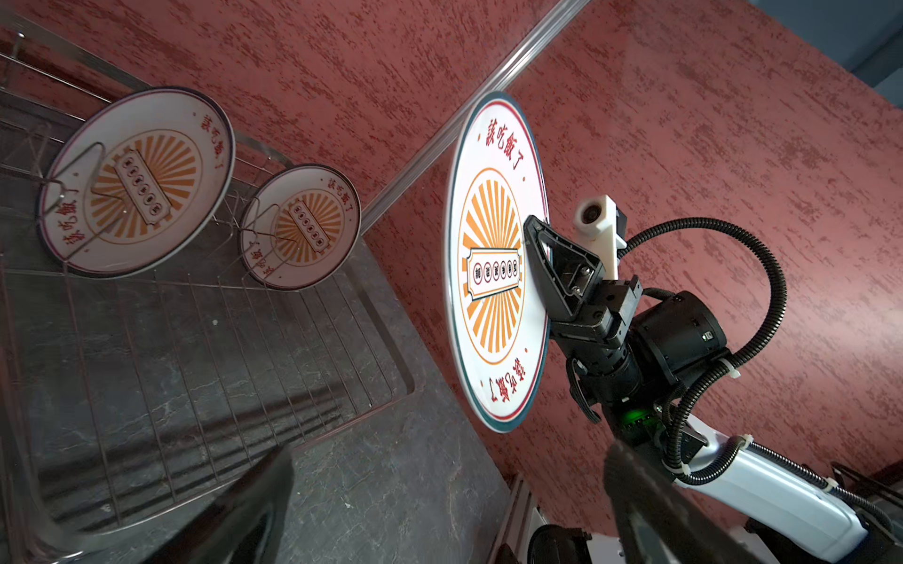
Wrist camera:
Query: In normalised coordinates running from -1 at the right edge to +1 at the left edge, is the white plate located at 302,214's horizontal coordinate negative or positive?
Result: positive
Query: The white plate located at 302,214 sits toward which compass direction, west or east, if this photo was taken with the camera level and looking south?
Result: east
